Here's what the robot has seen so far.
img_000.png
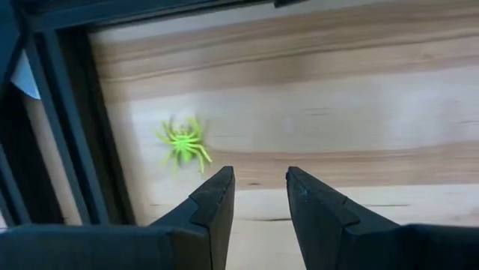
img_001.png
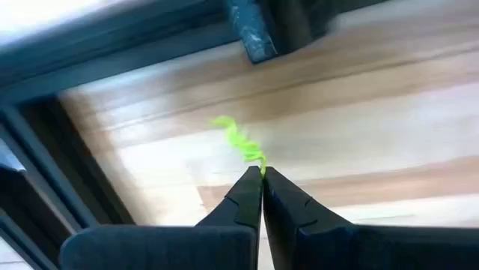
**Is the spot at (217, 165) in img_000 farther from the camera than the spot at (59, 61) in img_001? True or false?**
True

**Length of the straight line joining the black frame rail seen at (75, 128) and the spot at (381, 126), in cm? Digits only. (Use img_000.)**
15.4

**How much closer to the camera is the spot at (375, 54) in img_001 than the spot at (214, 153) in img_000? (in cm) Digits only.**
4.5

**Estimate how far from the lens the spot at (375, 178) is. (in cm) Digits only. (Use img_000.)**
12.4

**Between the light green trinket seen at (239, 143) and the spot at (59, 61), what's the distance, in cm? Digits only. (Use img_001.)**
7.7

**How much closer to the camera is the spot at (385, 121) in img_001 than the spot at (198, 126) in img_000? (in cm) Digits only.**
3.0

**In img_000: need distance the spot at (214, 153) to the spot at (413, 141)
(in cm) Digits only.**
9.9

